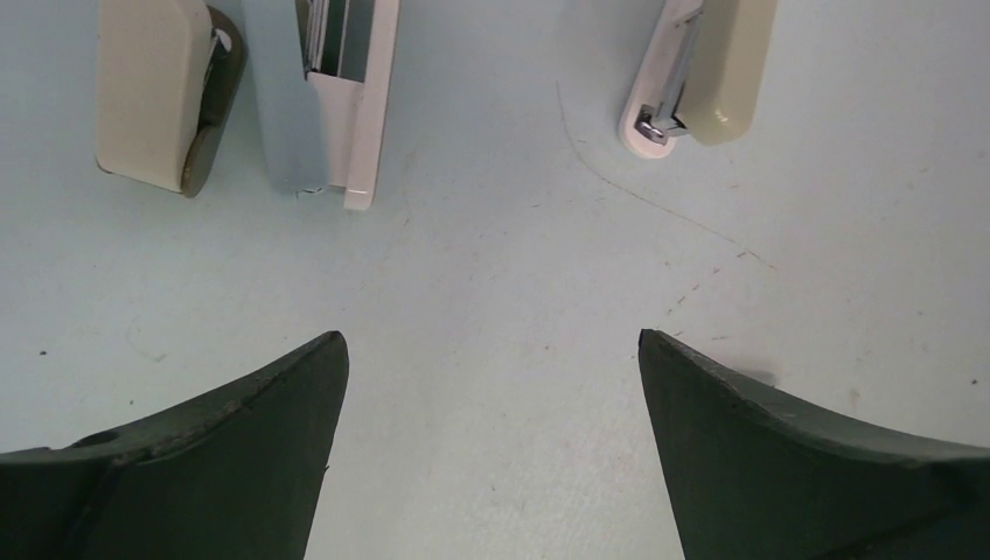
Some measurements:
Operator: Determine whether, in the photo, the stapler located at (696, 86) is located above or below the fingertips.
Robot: above
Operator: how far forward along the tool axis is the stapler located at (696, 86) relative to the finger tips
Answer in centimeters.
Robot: 10.4 cm
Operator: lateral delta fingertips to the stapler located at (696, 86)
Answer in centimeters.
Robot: 8.1 cm to the right
